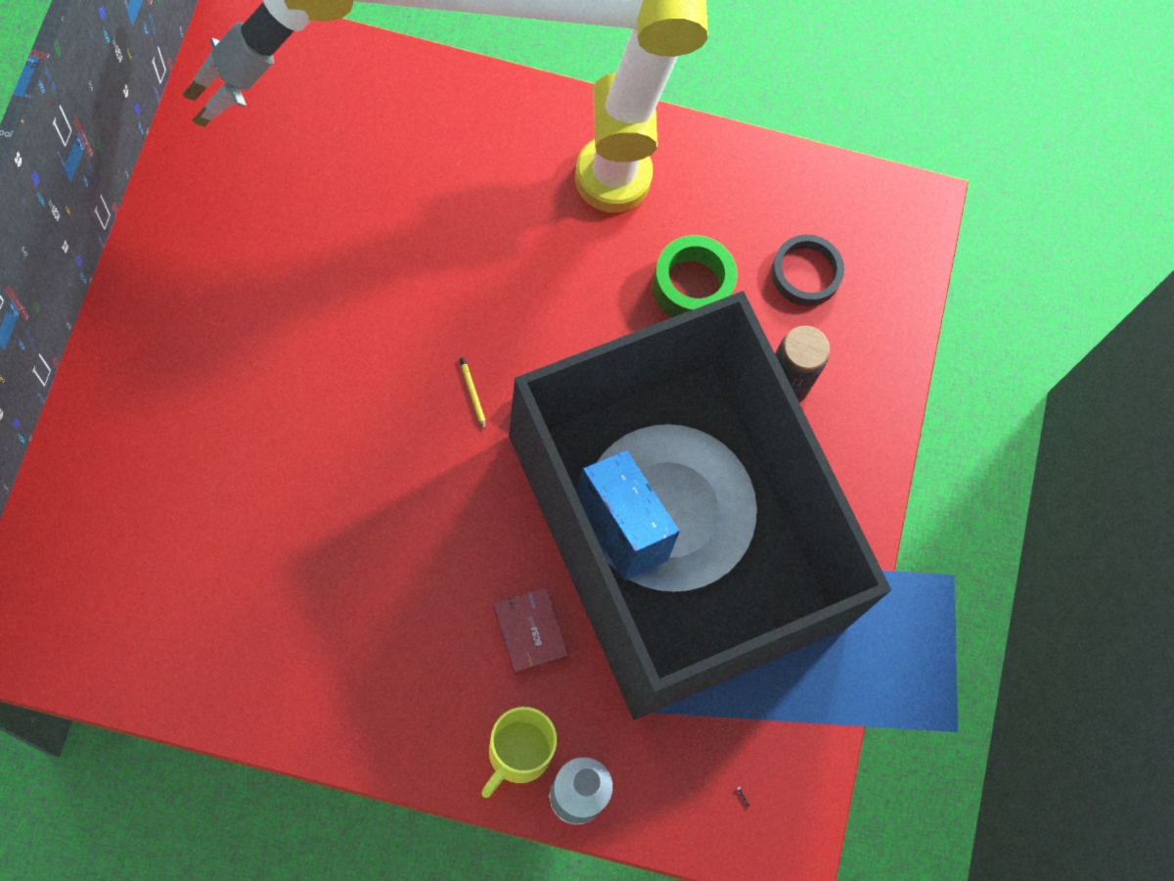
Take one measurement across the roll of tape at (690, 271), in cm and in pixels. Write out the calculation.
Actual size ≈ 11.5 cm
Edge pixels: (652, 286), (731, 256)
Size in pixels = √((731 - 652)² + (286 - 256)²) = 85 px
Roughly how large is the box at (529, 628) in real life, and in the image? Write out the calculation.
Actual size ≈ 9.2 cm
Edge pixels: (519, 595), (541, 666)
Size in pixels = √((541 - 519)² + (666 - 595)²) = 74 px
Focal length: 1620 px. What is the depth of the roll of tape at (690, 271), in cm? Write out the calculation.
Distance = focal length × actual size / size in pixels = 1620 × 11.5 / 85 = 219.2 cm
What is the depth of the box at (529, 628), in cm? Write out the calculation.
Distance = focal length × actual size / size in pixels = 1620 × 9.2 / 74 = 201.4 cm
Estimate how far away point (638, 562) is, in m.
1.98
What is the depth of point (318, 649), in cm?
199.7
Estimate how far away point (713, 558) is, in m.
2.06
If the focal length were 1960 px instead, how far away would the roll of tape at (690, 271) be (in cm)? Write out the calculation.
Distance = focal length × actual size / size in pixels = 1960 × 11.5 / 85 = 265.2 cm
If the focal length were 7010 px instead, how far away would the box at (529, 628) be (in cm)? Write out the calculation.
Distance = focal length × actual size / size in pixels = 7010 × 9.2 / 74 = 871.5 cm
